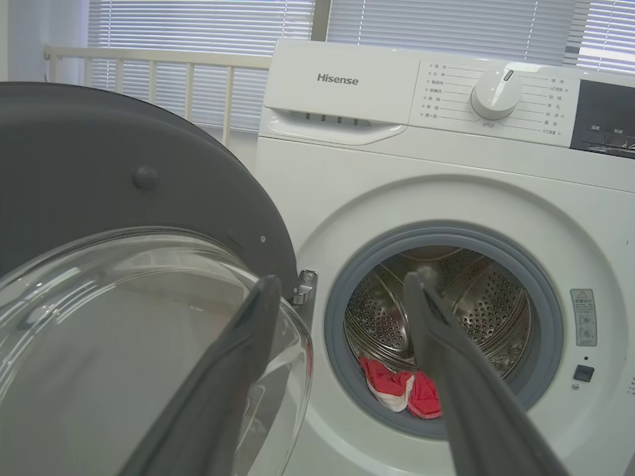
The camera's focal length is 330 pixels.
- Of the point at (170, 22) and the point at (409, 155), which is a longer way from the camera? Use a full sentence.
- Between the point at (170, 22) and the point at (409, 155), the object deeper in the scene is the point at (170, 22).
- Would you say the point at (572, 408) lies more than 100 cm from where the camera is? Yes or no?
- no
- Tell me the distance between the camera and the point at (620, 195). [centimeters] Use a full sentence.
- The distance between the lens and the point at (620, 195) is 33.6 cm.
